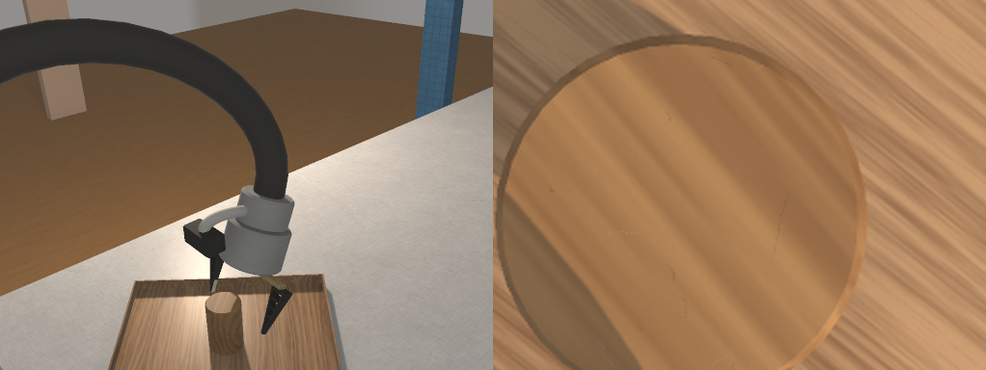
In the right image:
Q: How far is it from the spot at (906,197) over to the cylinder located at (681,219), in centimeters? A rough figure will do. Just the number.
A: 8
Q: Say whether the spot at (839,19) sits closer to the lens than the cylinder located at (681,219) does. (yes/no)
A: no
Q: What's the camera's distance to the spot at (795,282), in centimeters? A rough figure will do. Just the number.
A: 8
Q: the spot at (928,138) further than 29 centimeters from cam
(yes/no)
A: no
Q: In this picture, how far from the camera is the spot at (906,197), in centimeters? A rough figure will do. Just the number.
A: 15
